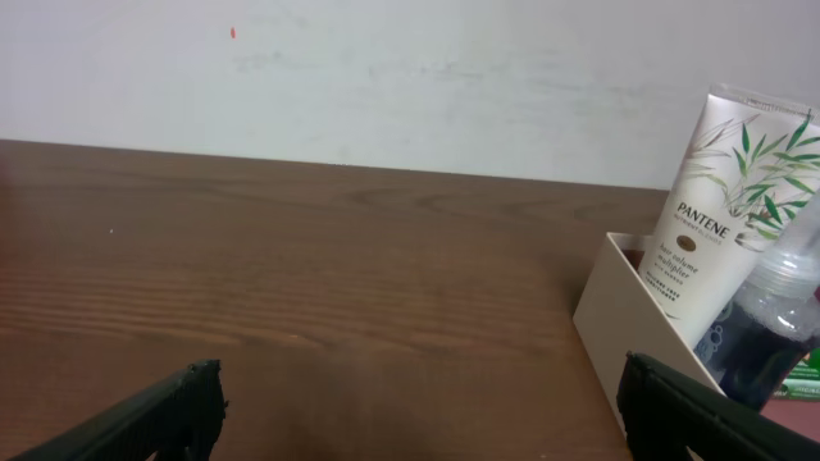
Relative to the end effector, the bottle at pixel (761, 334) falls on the right.
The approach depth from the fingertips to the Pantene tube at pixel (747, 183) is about 136 mm.
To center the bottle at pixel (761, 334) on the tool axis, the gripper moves 205 mm to the right and 89 mm down.
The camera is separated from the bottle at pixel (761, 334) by 241 mm.
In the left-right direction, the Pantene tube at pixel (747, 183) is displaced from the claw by 177 mm to the right.
